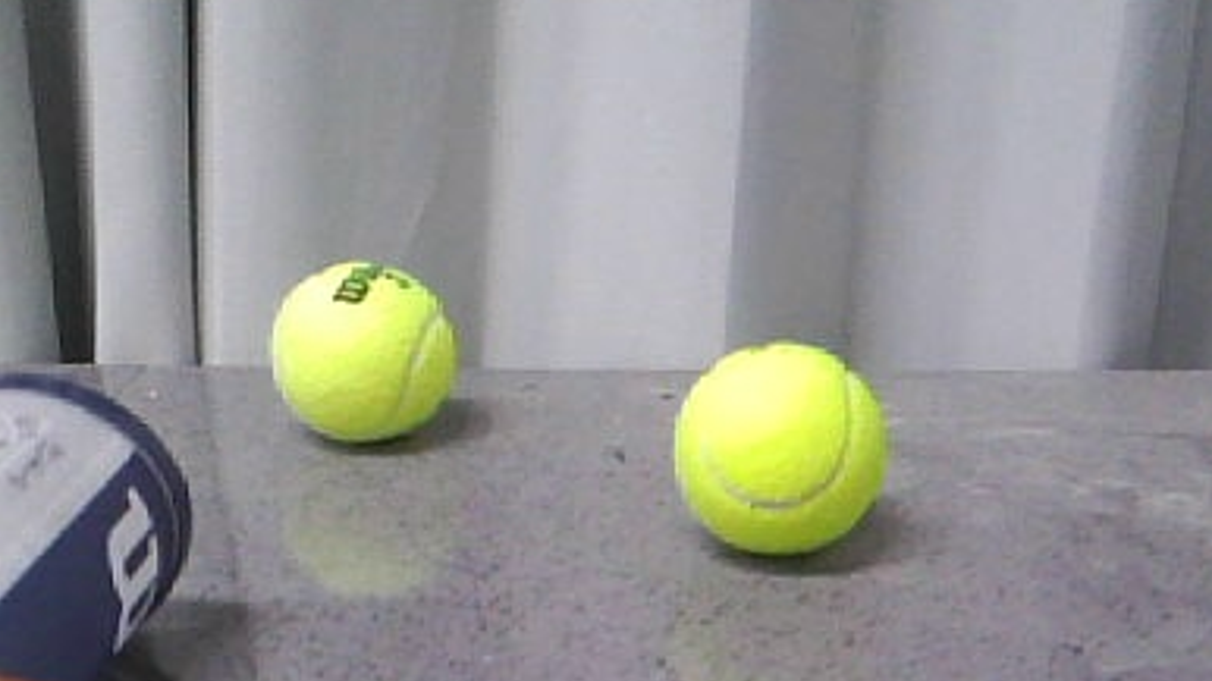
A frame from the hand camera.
Input: For my lab report, what is the width of the tennis ball @ (780,450), in mm?
Output: 63 millimeters
Input: Let me know the depth of the tennis ball @ (780,450). Answer in mm.
Output: 456 millimeters
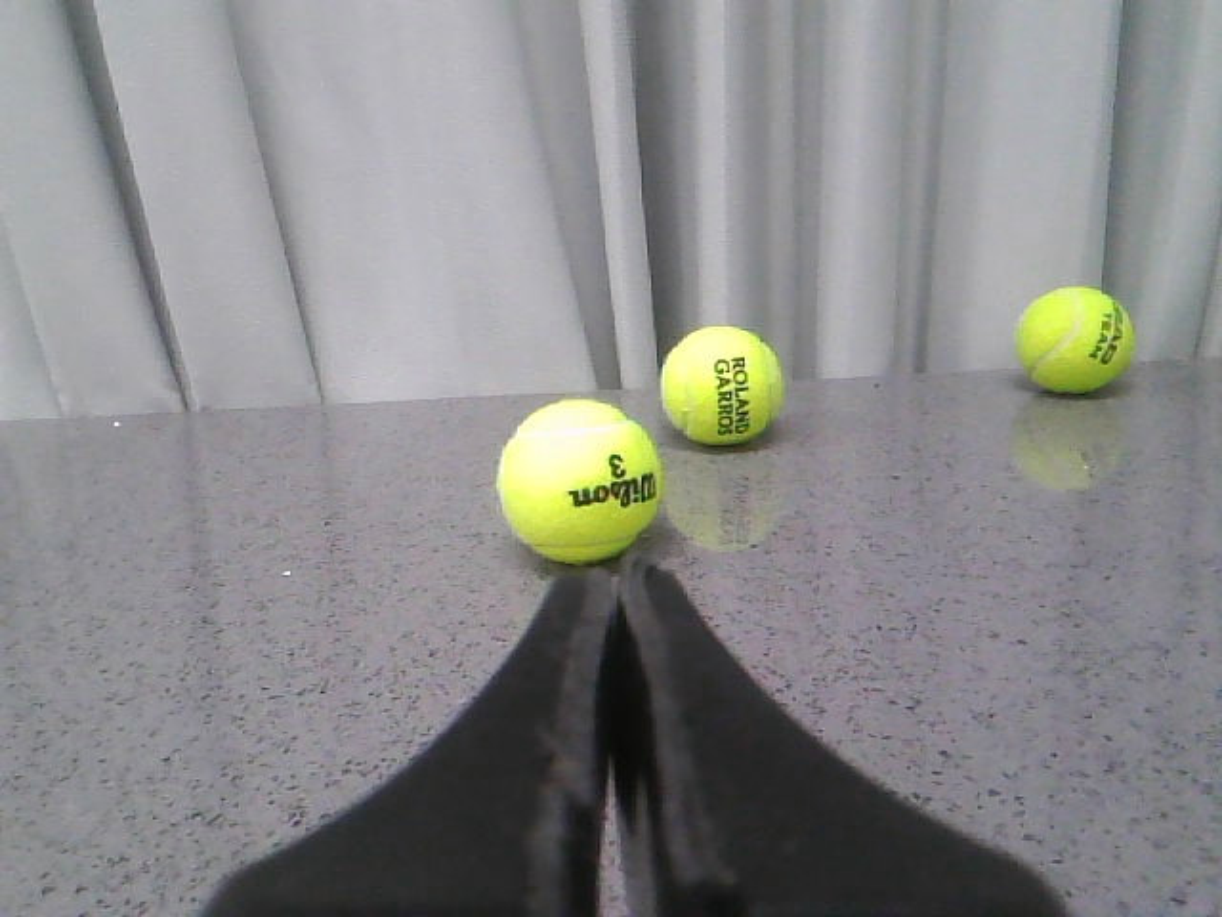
Input: Let me know the depth of the tennis ball @ (579,472). Answer in mm.
Output: 366 millimeters
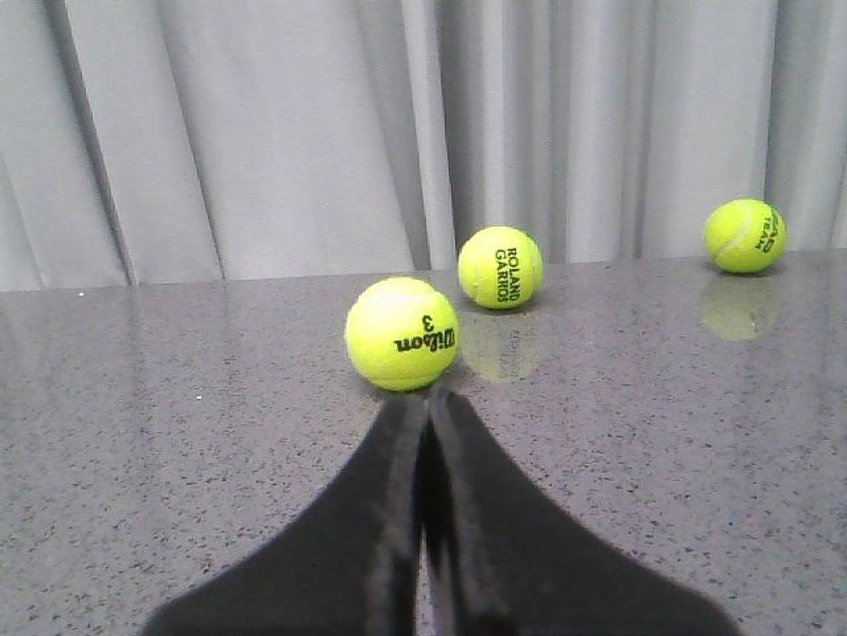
Input: Let me know the depth of the tennis ball @ (401,331). Answer in mm.
Output: 366 millimeters
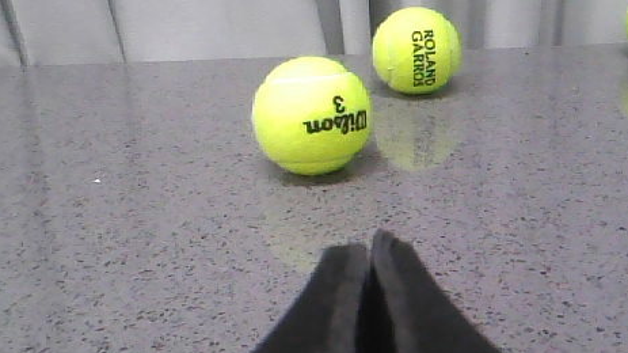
Input: Let me know the depth of the tennis ball @ (309,107). Answer in mm.
Output: 356 millimeters
